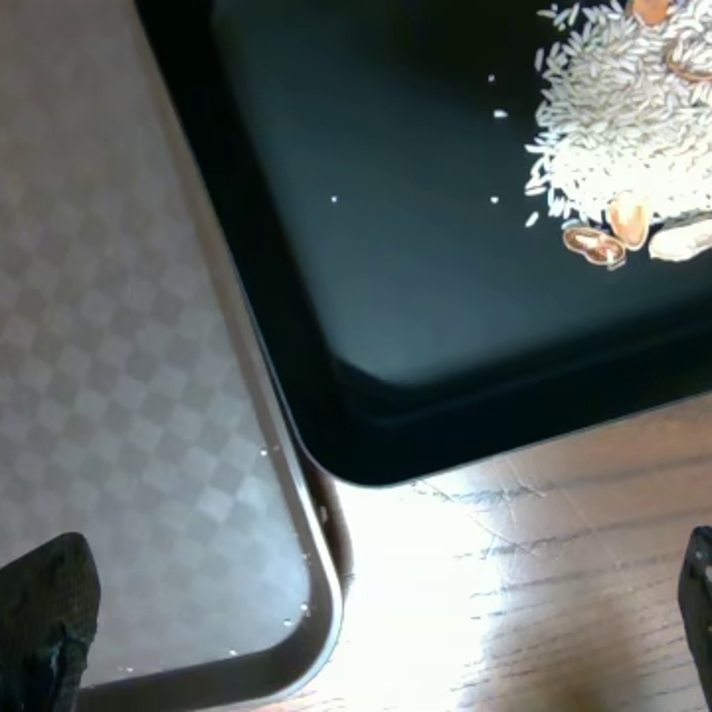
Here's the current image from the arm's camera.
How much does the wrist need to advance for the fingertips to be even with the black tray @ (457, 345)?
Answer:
14.4cm.
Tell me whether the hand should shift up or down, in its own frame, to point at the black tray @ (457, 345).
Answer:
Move the gripper down.
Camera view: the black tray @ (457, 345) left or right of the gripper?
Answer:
Pretty sure it's right.
